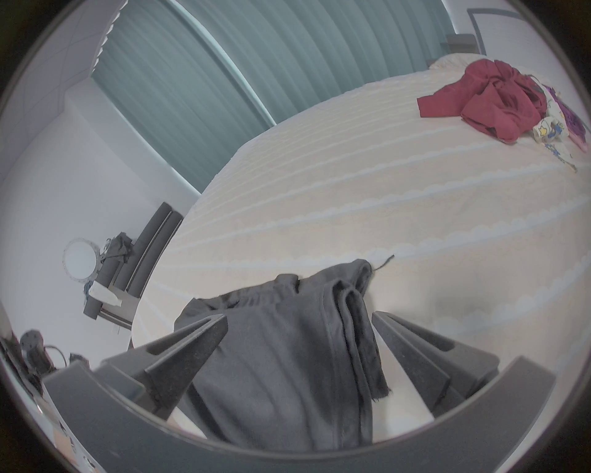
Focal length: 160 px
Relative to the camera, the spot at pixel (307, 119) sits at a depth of 26.4 inches.
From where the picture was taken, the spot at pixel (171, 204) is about 70.2 inches away.
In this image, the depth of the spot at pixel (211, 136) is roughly 56.4 inches.
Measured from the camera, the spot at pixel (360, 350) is 4.1 inches away.
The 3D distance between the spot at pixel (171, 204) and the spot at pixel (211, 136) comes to 41.0 inches.
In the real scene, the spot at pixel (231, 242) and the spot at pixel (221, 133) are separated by 65.3 inches, point to point.
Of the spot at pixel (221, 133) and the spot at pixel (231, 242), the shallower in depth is the spot at pixel (231, 242).
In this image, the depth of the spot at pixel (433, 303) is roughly 4.0 inches.
